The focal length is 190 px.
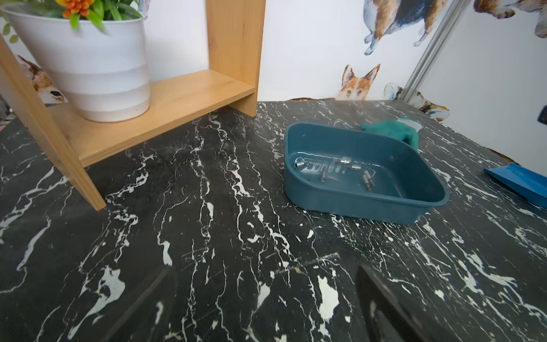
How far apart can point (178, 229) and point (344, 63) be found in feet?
2.11

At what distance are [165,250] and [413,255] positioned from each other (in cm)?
33.0

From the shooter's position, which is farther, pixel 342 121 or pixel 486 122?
pixel 486 122

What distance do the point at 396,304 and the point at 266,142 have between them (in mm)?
365

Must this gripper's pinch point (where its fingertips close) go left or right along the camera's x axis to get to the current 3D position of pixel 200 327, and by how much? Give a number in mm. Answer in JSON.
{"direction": "left", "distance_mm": 65}

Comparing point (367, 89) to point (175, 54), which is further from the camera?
point (367, 89)

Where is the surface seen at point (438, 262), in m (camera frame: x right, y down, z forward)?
(0.239, 0.126, 0.266)

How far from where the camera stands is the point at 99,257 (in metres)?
0.22

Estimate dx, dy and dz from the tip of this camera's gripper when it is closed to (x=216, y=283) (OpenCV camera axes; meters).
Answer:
(-0.058, 0.072, 0.118)

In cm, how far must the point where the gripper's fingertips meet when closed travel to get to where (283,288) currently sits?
14.8

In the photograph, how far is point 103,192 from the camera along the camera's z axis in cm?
27.8

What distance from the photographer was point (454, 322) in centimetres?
21.5

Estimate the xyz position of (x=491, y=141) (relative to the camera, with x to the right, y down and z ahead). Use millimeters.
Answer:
(680, -71, 578)

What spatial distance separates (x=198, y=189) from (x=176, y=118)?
0.11 metres

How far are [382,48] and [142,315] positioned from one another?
0.81 metres

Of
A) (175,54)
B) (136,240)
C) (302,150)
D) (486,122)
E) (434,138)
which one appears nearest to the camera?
(136,240)

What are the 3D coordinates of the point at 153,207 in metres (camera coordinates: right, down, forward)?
(-0.161, 0.055, 0.270)

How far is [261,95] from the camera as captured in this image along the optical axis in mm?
593

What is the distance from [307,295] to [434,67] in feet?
2.82

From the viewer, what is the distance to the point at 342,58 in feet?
1.99

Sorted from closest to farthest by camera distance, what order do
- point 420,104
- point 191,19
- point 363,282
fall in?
1. point 363,282
2. point 191,19
3. point 420,104

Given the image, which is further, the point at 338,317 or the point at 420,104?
the point at 420,104

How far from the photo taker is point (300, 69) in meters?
0.58

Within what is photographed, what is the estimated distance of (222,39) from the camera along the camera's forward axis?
0.44 meters

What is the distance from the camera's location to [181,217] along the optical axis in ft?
0.87

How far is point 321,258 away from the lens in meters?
0.25

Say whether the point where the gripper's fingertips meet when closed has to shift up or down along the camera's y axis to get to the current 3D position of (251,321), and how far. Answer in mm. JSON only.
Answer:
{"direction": "down", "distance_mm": 96}
